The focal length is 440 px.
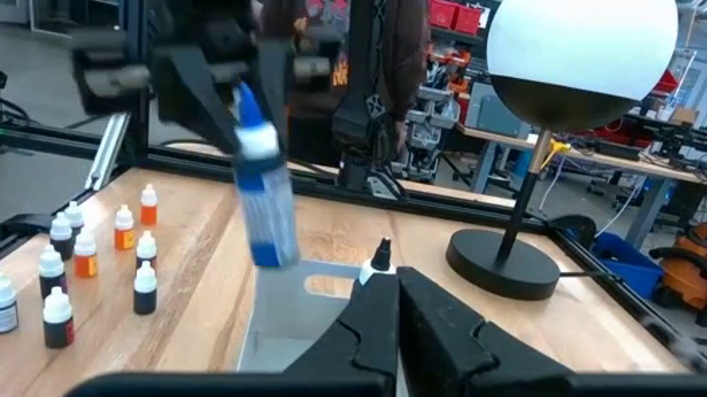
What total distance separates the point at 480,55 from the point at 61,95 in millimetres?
3269

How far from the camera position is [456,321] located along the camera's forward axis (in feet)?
0.24

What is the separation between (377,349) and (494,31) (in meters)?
0.53

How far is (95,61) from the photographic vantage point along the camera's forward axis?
0.27 m

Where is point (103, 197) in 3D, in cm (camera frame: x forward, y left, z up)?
(56.9, 32.8, 0.1)

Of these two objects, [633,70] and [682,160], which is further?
[682,160]

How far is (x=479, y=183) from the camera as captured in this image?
104.95 inches

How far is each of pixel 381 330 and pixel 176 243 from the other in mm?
480

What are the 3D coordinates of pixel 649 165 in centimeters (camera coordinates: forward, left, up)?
(244.7, -168.2, 18.5)

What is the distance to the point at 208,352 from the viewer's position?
35.2 cm

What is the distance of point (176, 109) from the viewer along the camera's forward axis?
0.28m

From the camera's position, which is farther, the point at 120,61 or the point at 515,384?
the point at 120,61

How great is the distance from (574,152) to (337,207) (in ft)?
6.81

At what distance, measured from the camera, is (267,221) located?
0.27m

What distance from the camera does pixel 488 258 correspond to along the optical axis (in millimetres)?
571

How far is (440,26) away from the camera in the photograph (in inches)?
83.92

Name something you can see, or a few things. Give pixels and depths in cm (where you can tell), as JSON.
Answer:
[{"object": "tray", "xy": [286, 327], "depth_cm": 37.7}, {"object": "person", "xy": [401, 46]}]

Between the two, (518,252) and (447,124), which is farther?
(447,124)
